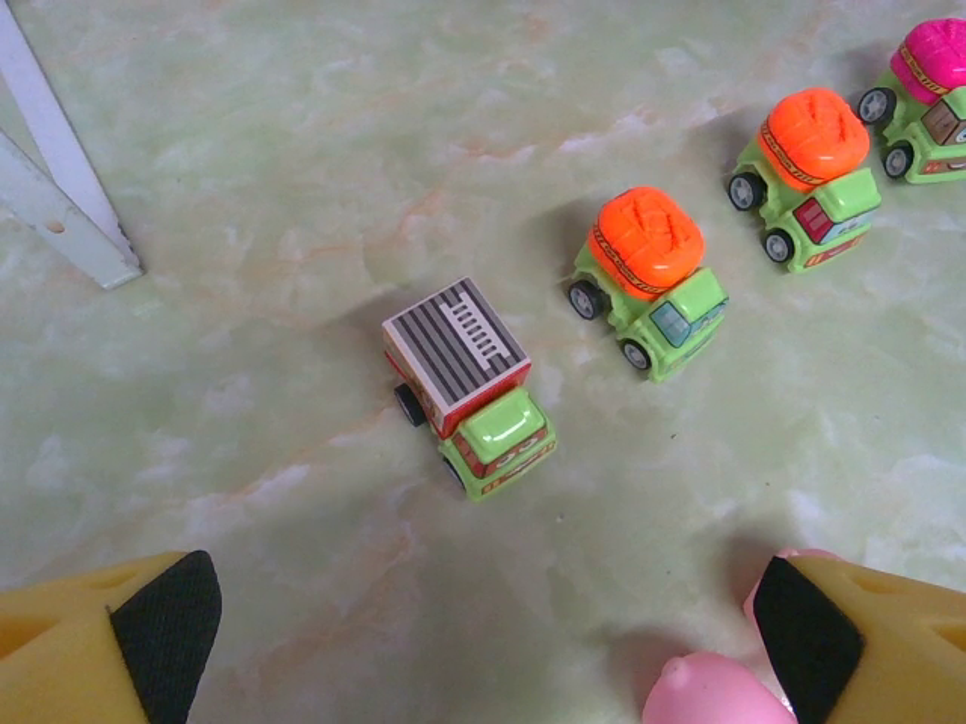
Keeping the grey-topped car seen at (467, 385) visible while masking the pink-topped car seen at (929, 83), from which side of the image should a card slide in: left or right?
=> right
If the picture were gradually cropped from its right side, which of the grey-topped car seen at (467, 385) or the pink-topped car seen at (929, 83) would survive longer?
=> the grey-topped car
